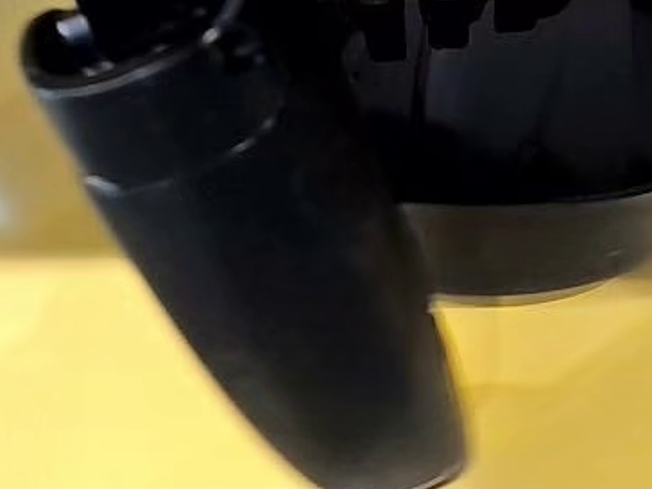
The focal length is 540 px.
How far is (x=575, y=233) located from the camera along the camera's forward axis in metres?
0.101

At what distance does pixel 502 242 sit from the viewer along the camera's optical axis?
0.102 m

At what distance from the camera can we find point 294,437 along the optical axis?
0.076 metres

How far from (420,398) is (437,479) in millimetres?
21

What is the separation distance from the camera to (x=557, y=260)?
0.341 ft

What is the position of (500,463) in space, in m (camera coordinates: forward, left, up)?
(0.126, -0.041, -0.050)

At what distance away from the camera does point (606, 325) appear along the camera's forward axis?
0.140 m

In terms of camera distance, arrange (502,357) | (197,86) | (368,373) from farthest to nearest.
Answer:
(502,357) → (368,373) → (197,86)

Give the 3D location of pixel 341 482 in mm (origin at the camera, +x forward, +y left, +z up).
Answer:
(84, -3, -35)

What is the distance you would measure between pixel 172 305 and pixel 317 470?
0.034m

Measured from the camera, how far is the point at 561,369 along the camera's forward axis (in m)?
0.136

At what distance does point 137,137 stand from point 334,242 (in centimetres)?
2.1

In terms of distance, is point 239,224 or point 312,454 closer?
point 239,224

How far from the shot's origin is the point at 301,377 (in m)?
0.066

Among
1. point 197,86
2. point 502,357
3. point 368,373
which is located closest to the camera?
point 197,86

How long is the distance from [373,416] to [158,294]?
1.21 inches

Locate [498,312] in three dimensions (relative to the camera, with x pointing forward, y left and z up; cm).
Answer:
(15.0, -4.9, -1.9)

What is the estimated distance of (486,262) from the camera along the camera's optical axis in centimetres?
10.7

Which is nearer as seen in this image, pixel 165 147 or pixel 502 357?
pixel 165 147

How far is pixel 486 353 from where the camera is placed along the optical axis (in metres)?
0.143

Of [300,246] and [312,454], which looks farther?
[312,454]

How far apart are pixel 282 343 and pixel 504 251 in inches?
2.29

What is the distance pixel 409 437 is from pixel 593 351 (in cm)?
8.2
